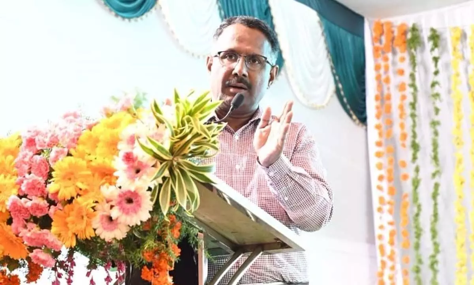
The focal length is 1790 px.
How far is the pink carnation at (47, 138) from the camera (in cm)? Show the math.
Edge pixels: (35, 139), (58, 139)
True size parallel to the image plane ≈ 4.0 cm
Apparent size = 58 - 35 = 23 px
Depth = focal length × true size / apparent size = 1790 × 4.0 / 23 = 311.3 cm
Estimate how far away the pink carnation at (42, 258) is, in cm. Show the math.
Edge pixels: (29, 253), (54, 264)
True size parallel to the image plane ≈ 4.6 cm
Apparent size = √((54 - 29)² + (264 - 253)²) = 27 px
Depth = focal length × true size / apparent size = 1790 × 4.6 / 27 = 305.0 cm
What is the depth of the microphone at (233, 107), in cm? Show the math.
Edge pixels: (242, 93), (215, 123)
True size parallel to the image plane ≈ 7.5 cm
Apparent size = √((242 - 215)² + (123 - 93)²) = 40 px
Depth = focal length × true size / apparent size = 1790 × 7.5 / 40 = 335.6 cm
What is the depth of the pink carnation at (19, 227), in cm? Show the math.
Edge pixels: (18, 218), (18, 235)
True size parallel to the image plane ≈ 2.9 cm
Apparent size = 235 - 218 = 17 px
Depth = focal length × true size / apparent size = 1790 × 2.9 / 17 = 305.4 cm
